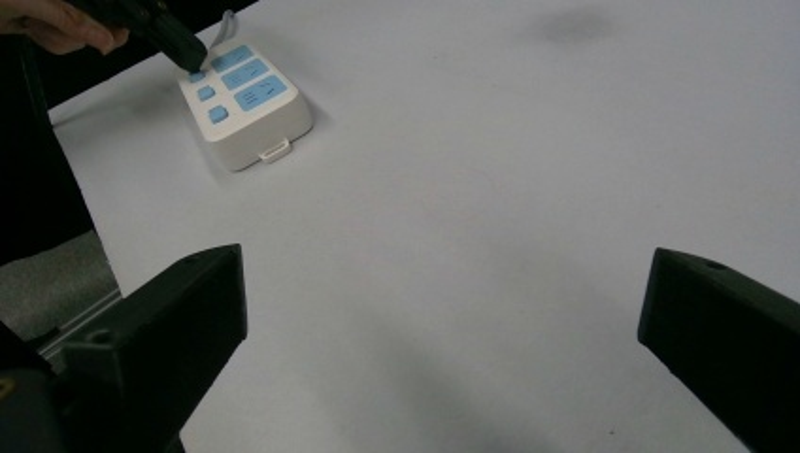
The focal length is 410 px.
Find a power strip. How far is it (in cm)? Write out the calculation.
Position in the image: (248, 108)
Edge pixels: (202, 134), (283, 76)
Apparent span = sqrt((283 - 202)**2 + (134 - 76)**2) = 100 px
Actual span ~ 7.0 cm
Depth = focal length * actual span / apparent span = 410 * 7.0 / 100 = 28.7 cm
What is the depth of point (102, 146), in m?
0.373
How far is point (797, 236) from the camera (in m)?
0.159
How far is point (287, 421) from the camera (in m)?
0.167
